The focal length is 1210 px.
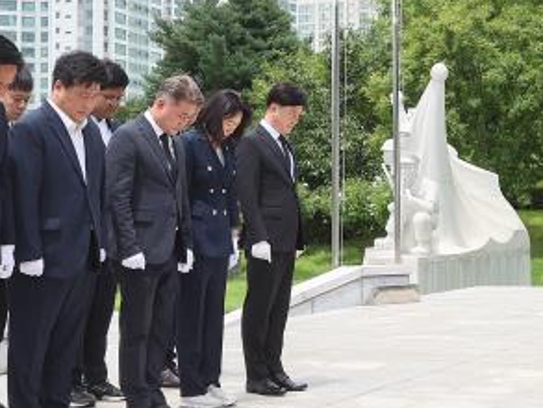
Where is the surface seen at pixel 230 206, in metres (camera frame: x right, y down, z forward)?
(-0.27, 0.02, 8.07)

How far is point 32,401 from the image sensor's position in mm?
6452

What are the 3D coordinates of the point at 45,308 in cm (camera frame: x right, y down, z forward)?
(-118, 55, 648)

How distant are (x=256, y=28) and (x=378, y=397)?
34342mm

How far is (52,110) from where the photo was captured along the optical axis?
6.54 meters

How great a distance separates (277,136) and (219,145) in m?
0.40

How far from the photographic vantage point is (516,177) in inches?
1209

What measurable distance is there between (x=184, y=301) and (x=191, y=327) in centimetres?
18

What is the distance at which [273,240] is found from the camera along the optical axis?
8.10 meters

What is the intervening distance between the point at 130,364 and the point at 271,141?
1.83 m

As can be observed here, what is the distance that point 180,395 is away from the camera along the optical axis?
26.8ft

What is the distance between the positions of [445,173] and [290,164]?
13216 mm

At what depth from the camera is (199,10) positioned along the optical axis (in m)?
41.4

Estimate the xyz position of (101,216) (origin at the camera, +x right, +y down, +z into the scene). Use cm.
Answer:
(-95, 6, 682)

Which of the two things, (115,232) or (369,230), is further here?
(369,230)

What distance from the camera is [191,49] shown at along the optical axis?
41.4m

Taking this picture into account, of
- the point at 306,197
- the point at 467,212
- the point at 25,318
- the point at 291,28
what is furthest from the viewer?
the point at 291,28

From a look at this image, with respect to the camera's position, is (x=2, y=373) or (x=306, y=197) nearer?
(x=2, y=373)

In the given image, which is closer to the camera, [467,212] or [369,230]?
[467,212]

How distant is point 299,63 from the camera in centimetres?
3744

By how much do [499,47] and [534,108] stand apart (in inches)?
70.4

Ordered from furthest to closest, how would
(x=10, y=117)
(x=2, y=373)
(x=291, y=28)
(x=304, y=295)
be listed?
(x=291, y=28) > (x=304, y=295) > (x=2, y=373) > (x=10, y=117)

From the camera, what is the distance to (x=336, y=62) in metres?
17.9
